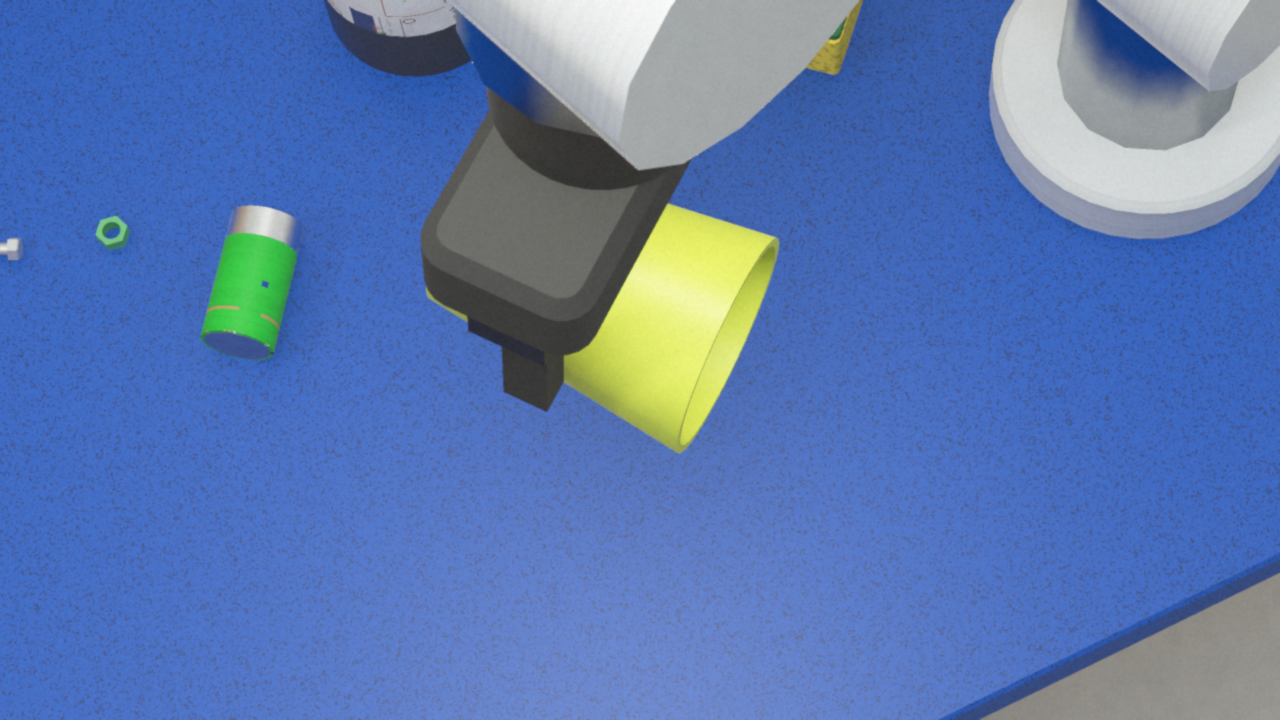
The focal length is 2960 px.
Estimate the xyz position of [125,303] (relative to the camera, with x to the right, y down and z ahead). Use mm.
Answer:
(-232, -25, 1332)

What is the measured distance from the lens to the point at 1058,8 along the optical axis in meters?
1.32

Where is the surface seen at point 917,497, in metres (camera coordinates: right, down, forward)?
(0.120, 0.059, 1.278)

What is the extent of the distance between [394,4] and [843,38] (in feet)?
0.67

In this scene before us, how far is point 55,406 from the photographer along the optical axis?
1.32 meters

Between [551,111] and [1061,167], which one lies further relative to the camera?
[1061,167]

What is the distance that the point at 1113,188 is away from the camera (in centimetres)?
128.9

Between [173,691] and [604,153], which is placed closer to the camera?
[604,153]

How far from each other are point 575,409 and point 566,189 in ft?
1.57

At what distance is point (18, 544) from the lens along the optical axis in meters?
1.29

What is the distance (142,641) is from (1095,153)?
46.5cm

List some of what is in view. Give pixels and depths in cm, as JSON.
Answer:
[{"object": "battery", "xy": [252, 282], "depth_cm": 129.7}]

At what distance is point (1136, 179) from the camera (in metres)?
1.29

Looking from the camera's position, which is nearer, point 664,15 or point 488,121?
point 664,15

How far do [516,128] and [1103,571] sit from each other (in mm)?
528

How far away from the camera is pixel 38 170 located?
1.36 m

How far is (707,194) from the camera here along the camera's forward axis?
133.6 centimetres

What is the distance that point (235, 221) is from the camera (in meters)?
1.31
